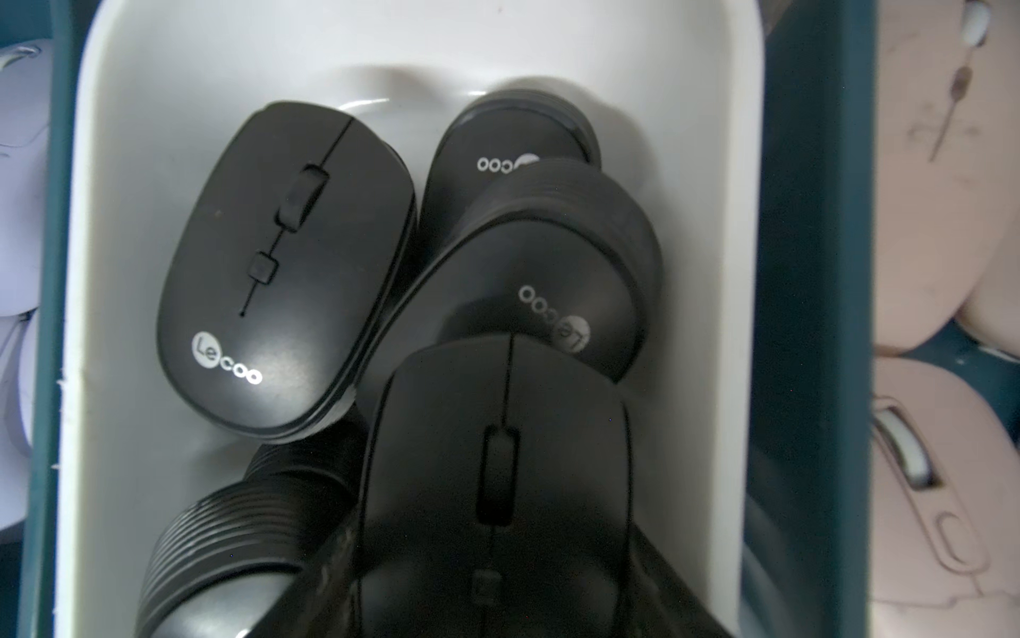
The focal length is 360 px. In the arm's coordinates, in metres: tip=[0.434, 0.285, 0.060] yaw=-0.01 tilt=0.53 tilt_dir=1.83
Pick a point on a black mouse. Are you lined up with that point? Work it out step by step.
Black mouse: at (497, 481)
Where the gripper would land: (493, 523)
Gap right in the image ≈ 0.005 m
Gap up in the image ≈ 0.021 m
Image right, in the arm's axes = (cos(yaw), sin(yaw)) = (cos(-0.01), sin(-0.01)) = (1.000, -0.010)
Image up, in the arm's axes = (-sin(yaw), cos(yaw)) = (0.010, 1.000)
Move = gap right × image right + gap up × image up = 0.005 × (1.000, -0.010) + 0.021 × (0.010, 1.000) = (0.005, 0.021) m
New position = tip + move = (0.434, 0.285) + (0.005, 0.021) = (0.439, 0.306) m
Length of the move = √(0.005² + 0.021²) = 0.022 m
Lined up (within 0.02 m)? 0.022 ≥ 0.02, so no
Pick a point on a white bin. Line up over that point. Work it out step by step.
White bin: at (656, 65)
Where the gripper would land: (493, 523)
Gap right in the image ≈ 0.040 m
Gap up in the image ≈ 0.107 m
Image right, in the arm's axes = (cos(yaw), sin(yaw)) = (cos(-0.01), sin(-0.01)) = (1.000, -0.010)
Image up, in the arm's axes = (-sin(yaw), cos(yaw)) = (0.010, 1.000)
Move = gap right × image right + gap up × image up = 0.040 × (1.000, -0.010) + 0.107 × (0.010, 1.000) = (0.041, 0.107) m
New position = tip + move = (0.434, 0.285) + (0.041, 0.107) = (0.475, 0.392) m
Length of the move = √(0.041² + 0.107²) = 0.115 m
Lined up before the move (within 0.02 m)? 0.115 ≥ 0.02, so no
